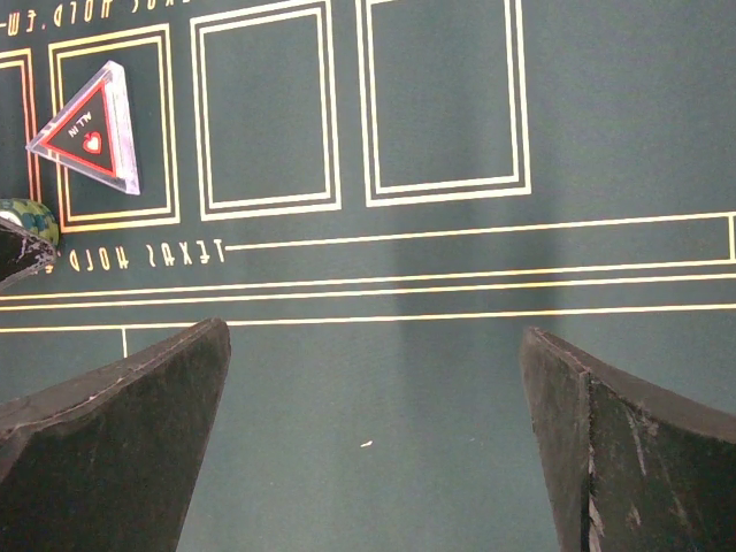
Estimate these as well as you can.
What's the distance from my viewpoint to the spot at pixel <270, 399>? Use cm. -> ~26.1 cm.
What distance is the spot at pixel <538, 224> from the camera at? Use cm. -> ~22.3 cm.
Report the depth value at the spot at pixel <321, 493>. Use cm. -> ~25.6 cm.
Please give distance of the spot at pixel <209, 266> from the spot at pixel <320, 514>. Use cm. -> ~14.2 cm.
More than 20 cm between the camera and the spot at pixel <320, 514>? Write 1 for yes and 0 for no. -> 1
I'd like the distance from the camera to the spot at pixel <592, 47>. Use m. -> ~0.214 m.
